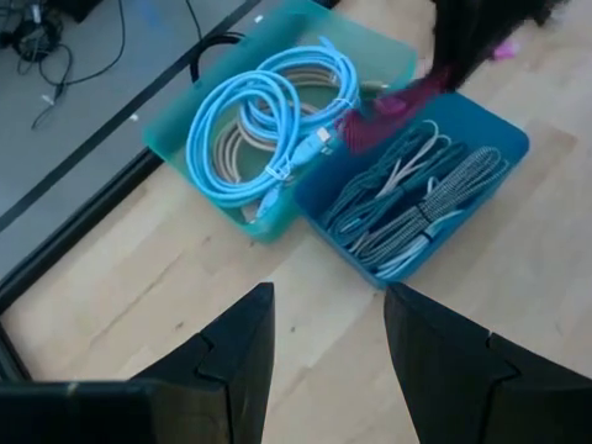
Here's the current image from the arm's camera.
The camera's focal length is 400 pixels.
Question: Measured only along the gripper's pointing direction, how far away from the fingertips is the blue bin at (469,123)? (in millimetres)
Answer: 312 millimetres

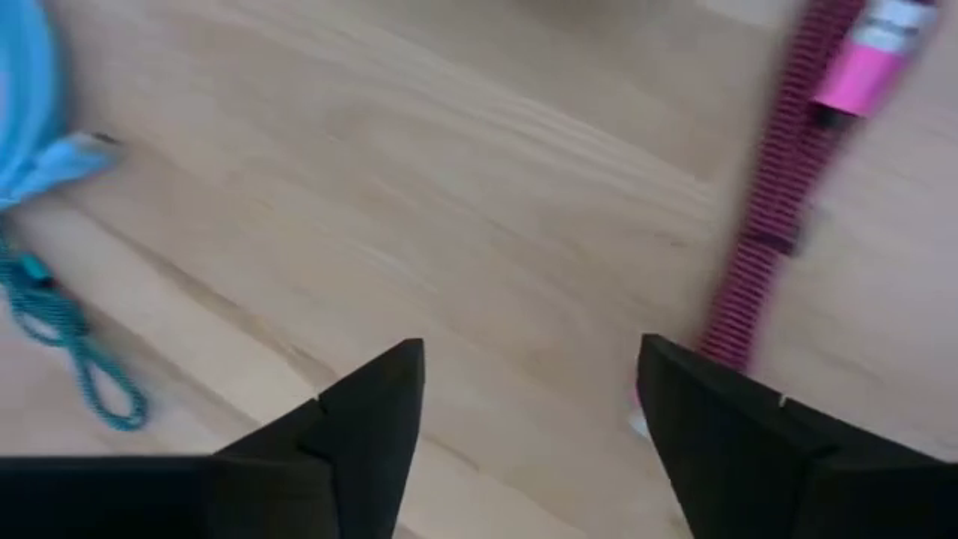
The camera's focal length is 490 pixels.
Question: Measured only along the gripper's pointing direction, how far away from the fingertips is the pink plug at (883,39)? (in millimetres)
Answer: 51 millimetres

